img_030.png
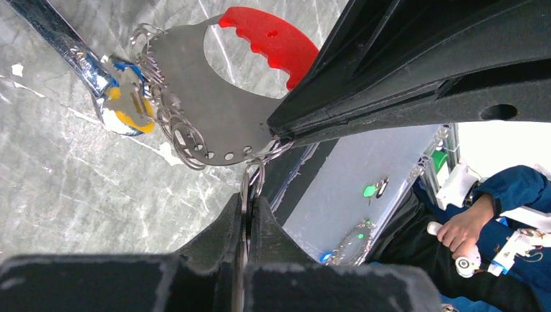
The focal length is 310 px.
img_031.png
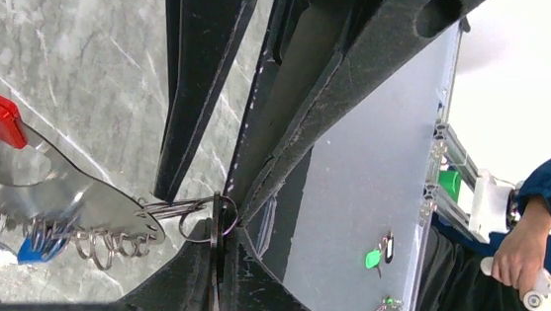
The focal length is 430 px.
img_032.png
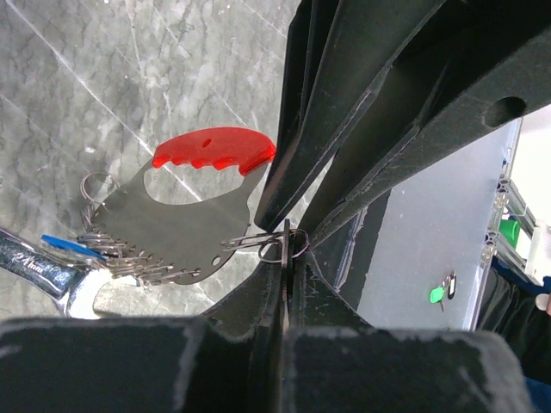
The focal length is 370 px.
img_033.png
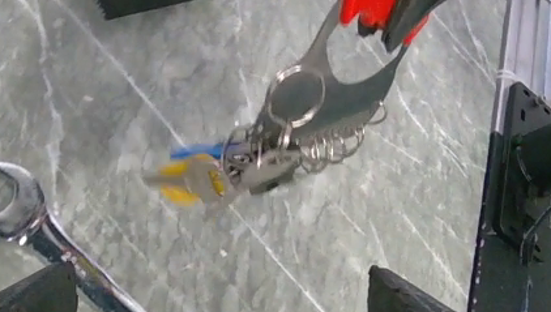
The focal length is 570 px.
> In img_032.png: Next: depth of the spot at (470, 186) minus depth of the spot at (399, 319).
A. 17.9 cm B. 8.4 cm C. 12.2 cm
C.
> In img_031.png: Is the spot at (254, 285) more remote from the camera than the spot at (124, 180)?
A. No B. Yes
A.
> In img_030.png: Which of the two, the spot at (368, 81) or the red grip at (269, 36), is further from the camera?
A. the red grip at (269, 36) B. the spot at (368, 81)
A.
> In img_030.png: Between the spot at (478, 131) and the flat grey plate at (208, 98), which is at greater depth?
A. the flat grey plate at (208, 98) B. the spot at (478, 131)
B.
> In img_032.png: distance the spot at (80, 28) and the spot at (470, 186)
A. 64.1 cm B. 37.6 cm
A.
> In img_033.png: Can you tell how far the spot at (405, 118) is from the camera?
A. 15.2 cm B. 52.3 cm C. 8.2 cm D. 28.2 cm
B.
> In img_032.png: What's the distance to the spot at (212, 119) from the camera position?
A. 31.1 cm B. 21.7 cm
A.
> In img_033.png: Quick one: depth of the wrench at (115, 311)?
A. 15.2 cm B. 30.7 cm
B.
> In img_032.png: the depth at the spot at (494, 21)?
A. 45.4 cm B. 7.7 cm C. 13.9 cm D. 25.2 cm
B.
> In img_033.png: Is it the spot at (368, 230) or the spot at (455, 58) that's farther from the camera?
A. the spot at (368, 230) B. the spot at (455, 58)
B.
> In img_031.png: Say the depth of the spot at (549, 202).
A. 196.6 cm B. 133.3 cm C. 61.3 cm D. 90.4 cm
D.
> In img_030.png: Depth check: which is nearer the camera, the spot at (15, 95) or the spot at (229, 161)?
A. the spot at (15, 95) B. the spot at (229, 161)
B.
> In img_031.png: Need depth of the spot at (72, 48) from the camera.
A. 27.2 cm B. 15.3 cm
A.
